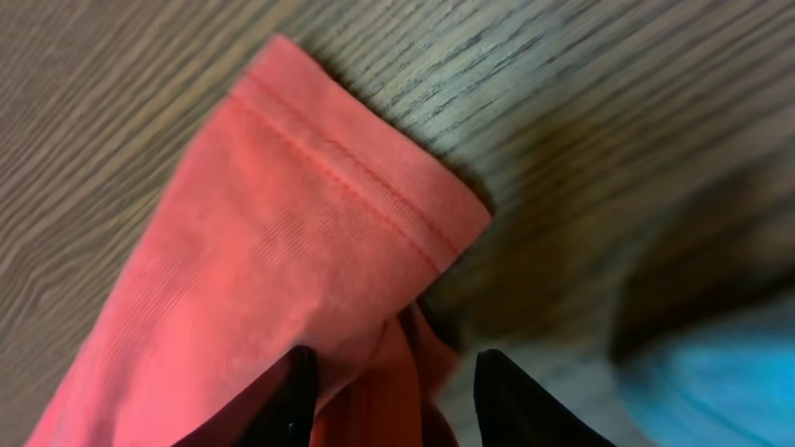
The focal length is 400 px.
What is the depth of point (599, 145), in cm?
8.9
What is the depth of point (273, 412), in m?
0.067
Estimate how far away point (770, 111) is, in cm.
7.9
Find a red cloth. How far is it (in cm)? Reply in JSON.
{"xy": [313, 222], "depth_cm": 10.6}
